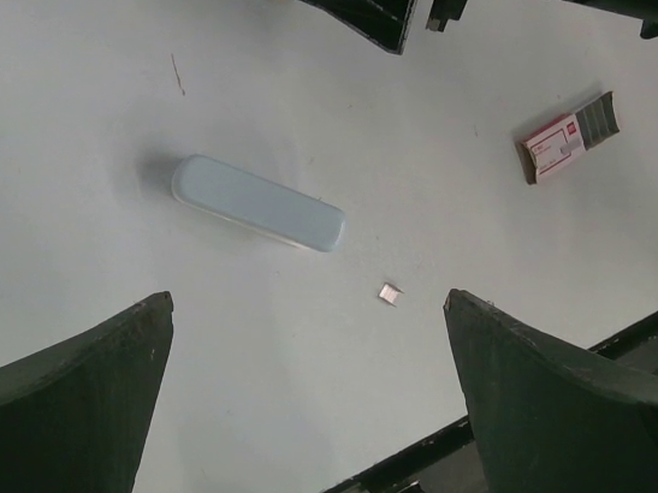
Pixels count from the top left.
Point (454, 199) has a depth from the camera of 0.387 meters.
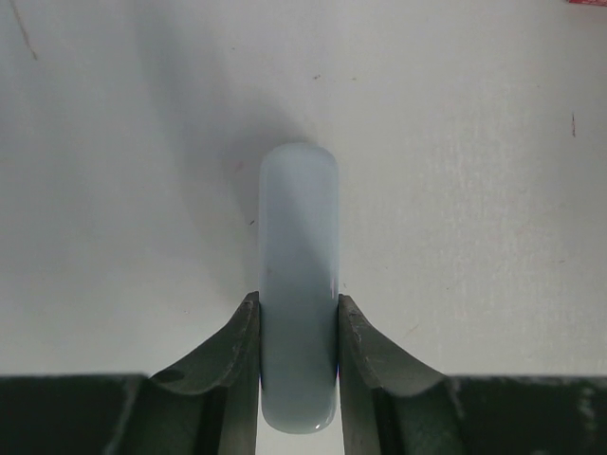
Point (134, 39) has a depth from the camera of 0.149 meters.
